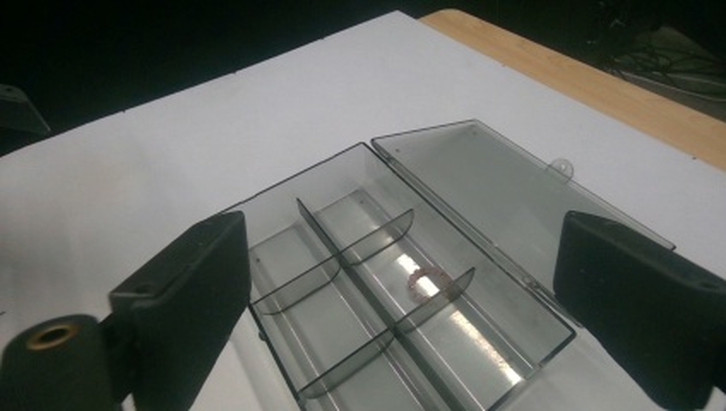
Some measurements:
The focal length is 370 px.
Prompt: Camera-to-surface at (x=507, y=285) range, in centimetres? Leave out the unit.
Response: 20.4

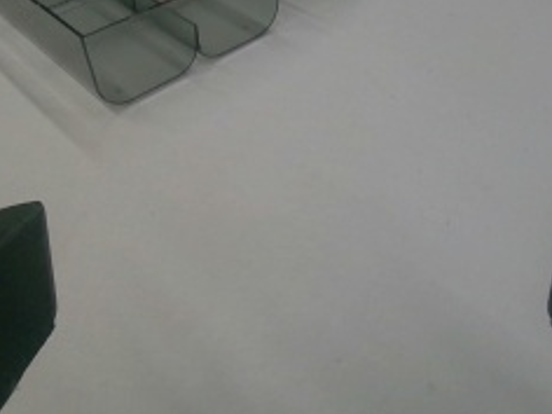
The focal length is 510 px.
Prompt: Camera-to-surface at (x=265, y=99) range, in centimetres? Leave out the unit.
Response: 26.1

